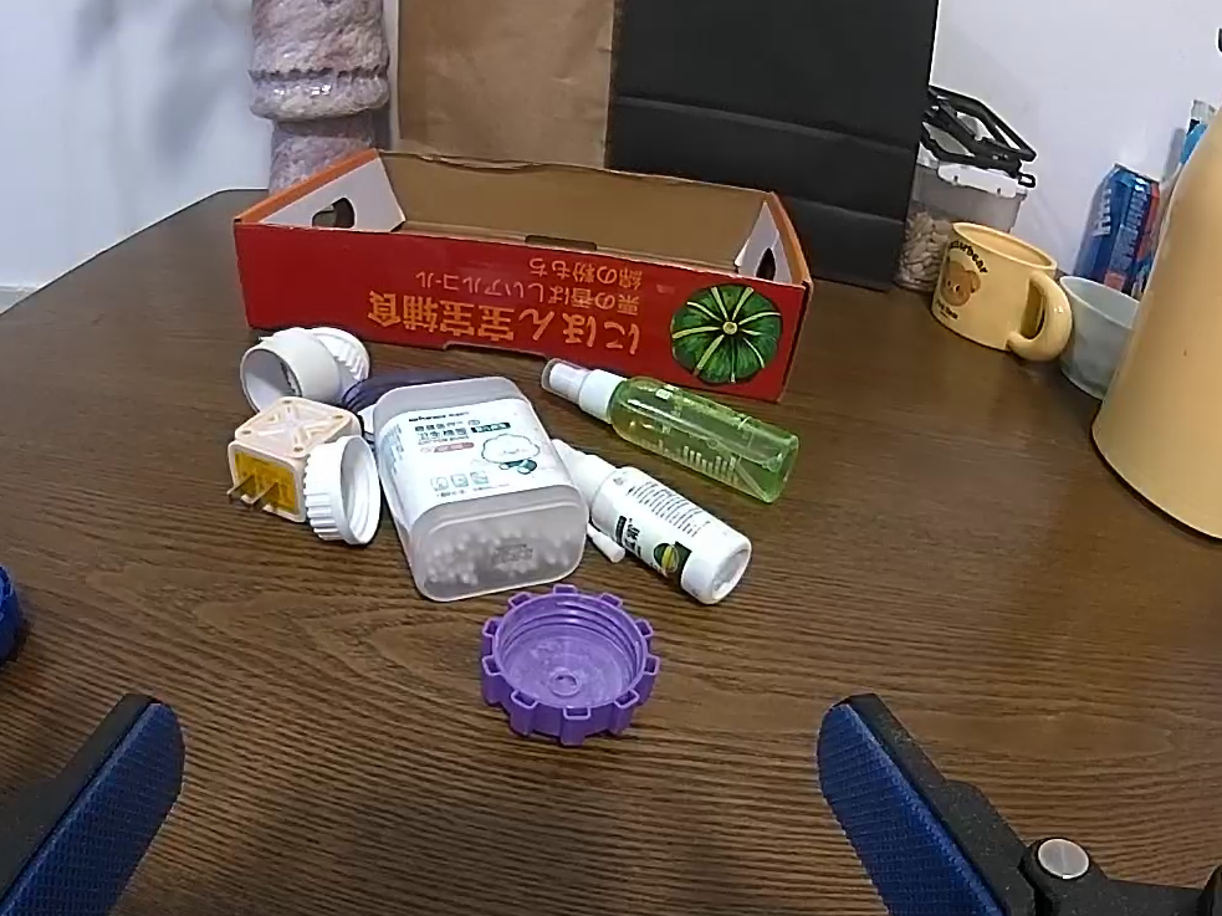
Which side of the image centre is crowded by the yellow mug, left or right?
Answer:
Right
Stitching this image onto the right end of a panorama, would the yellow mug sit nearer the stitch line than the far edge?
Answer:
No
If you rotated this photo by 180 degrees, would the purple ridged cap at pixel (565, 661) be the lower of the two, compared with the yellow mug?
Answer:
No
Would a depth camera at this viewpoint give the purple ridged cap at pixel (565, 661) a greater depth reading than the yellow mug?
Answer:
No
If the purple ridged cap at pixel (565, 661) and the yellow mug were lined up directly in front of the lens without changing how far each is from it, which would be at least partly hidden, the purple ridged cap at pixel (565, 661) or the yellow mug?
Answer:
The yellow mug
